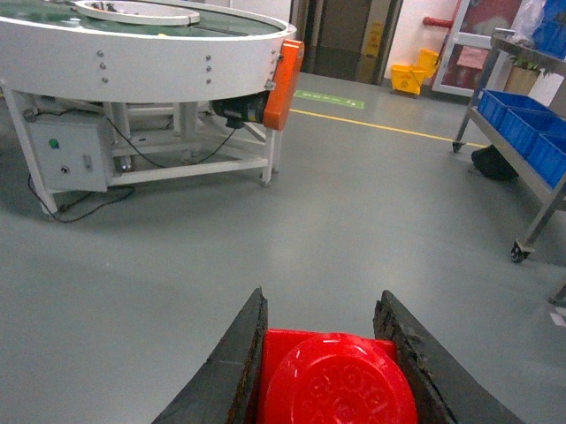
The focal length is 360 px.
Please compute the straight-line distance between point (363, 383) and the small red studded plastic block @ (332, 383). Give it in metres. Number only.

0.006

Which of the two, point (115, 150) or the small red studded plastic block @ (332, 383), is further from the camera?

point (115, 150)

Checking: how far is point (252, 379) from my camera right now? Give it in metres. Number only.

0.066

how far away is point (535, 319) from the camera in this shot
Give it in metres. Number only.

1.523

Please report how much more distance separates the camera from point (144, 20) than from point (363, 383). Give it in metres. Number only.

1.642

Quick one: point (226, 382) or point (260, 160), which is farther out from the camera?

point (260, 160)

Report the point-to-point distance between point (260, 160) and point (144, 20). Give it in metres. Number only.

0.892

